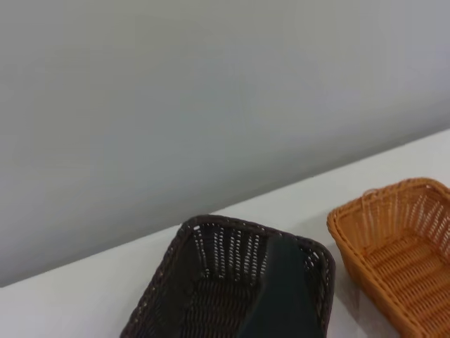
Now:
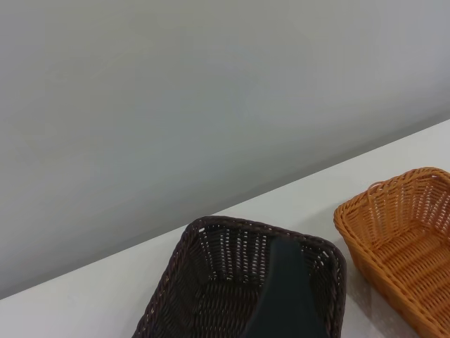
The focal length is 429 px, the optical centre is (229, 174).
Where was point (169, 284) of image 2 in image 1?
[163, 279]
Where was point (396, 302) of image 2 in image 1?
[383, 306]
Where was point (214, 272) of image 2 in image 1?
[207, 270]
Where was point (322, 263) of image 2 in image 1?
[312, 264]
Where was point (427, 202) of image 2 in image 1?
[421, 211]
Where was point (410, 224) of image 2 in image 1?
[403, 232]
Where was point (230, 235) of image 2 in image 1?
[224, 234]
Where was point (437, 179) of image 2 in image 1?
[431, 190]
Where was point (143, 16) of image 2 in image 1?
[149, 17]
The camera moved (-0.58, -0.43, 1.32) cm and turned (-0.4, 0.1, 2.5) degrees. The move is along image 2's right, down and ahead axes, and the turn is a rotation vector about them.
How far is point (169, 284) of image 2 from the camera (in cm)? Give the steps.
Same point in image 1: (163, 279)
Lens distortion: small
With the camera's turn undone = (163, 279) rotated by (0.4, -0.1, -2.5) degrees = (167, 279)
Parallax in y = 279 - 284 = -5 px, too small to triangulate
Depth by eye ≈ 50.4 cm
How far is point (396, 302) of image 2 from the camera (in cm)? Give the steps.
Same point in image 1: (383, 306)
Lens distortion: small
With the camera's turn undone = (383, 306) rotated by (0.4, -0.1, -2.5) degrees = (387, 296)
Parallax in x = 387 - 396 = -9 px, too small to triangulate
Depth by eye ≈ 52.6 cm
